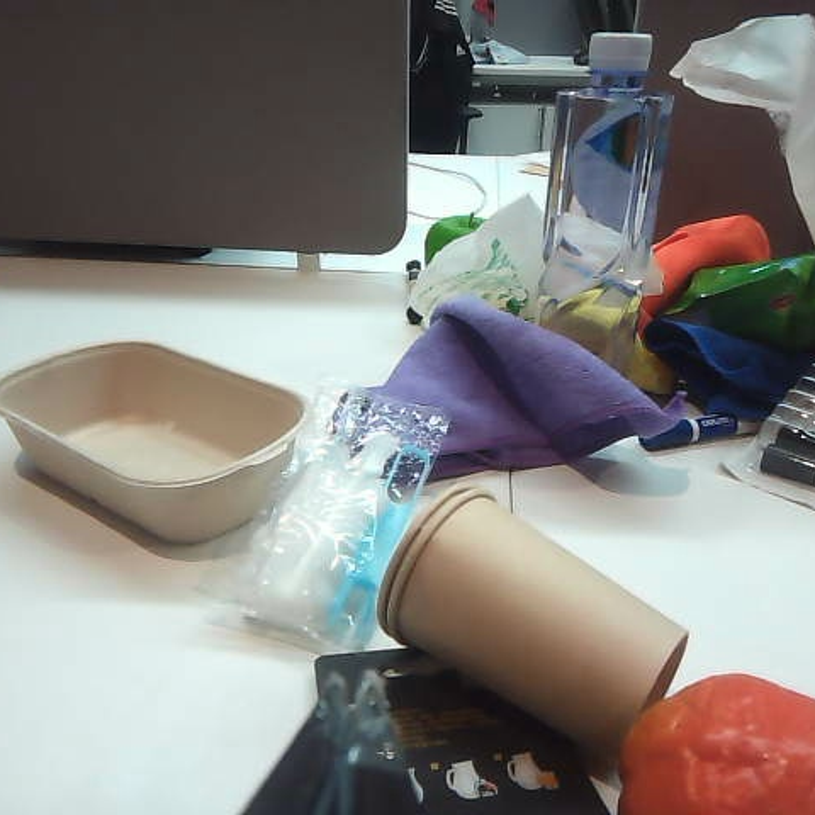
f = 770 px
The tipped paper cup at (525, 613) lies ahead of the gripper tips, along the gripper axis, by 0.139 m.
To line up with the beige tray at (145, 435), the gripper must shift left.
Right now, the dark card at (449, 766) is 0.198 m from the gripper tips.
Projected onto the approach axis, the distance from the fingertips to the beige tray at (145, 435) comes to 0.350 m.
